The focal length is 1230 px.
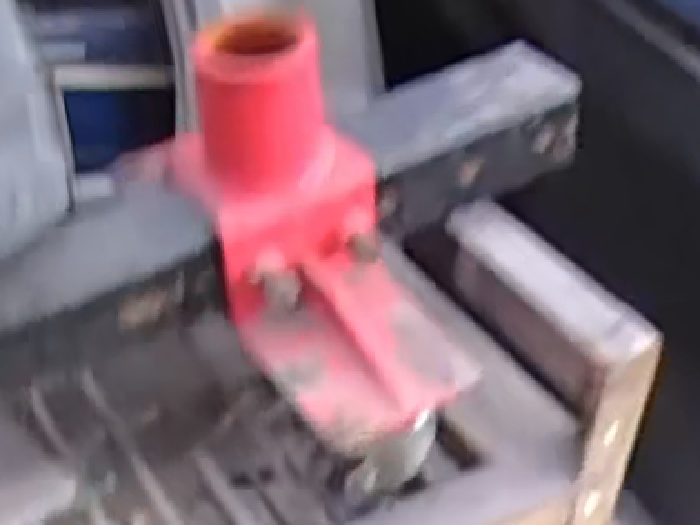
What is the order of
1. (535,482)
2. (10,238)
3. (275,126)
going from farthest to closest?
1. (535,482)
2. (275,126)
3. (10,238)

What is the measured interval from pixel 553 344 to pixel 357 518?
0.20m

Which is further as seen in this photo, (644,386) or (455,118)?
(455,118)

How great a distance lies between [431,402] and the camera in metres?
0.80

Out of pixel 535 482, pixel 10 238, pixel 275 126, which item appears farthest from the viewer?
pixel 535 482

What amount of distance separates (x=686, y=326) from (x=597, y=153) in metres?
0.26

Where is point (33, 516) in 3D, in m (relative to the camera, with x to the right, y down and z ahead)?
(-0.221, 0.178, 0.853)

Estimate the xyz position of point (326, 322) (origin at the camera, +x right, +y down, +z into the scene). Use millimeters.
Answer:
(-16, 41, 848)

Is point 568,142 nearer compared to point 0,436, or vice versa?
point 0,436

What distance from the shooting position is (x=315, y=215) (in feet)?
2.81

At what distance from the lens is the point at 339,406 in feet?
2.59

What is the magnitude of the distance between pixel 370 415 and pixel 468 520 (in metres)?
0.14

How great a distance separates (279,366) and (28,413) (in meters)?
0.20

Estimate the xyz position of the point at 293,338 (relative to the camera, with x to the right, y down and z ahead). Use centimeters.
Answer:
(-3.9, 5.3, 84.7)

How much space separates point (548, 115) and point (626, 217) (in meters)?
0.34

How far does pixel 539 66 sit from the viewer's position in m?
0.95

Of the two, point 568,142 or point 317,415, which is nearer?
point 317,415

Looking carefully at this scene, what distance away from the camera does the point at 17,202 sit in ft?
2.41

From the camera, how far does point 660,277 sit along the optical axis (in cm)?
131.2

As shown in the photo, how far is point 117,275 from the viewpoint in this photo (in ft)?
2.65

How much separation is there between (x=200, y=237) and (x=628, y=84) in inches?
18.81

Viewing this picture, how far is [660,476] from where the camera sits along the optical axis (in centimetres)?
143.5

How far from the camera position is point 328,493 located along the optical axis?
86.2 centimetres
